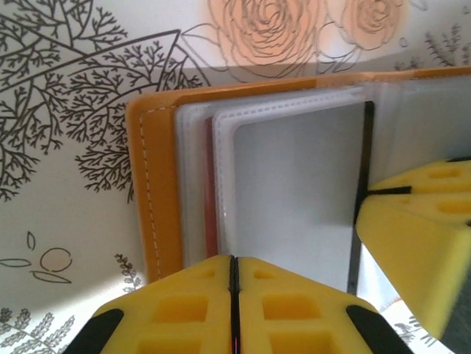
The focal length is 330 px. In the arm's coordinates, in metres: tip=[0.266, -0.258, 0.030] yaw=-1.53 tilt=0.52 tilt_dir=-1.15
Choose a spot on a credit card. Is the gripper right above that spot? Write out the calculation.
Credit card: at (209, 192)
Going straight down, the gripper lands at: (225, 261)
Offset right in the image ~ -0.004 m
Offset up in the image ~ 0.023 m
Image right, in the arm's axes = (cos(yaw), sin(yaw)) = (cos(-1.53), sin(-1.53)) = (0.041, -0.999)
Image up, in the arm's axes = (-sin(yaw), cos(yaw)) = (0.999, 0.041)
Move = offset right * image right + offset up * image up = -0.004 * (0.041, -0.999) + 0.023 * (0.999, 0.041) = (0.023, 0.005) m
Goal = tip + move = (0.266, -0.258) + (0.023, 0.005) = (0.289, -0.253) m
Length of the move = sqrt(0.023**2 + 0.005**2) = 0.024 m
Lined up (within 0.02 m)? 0.024 >= 0.02, so no
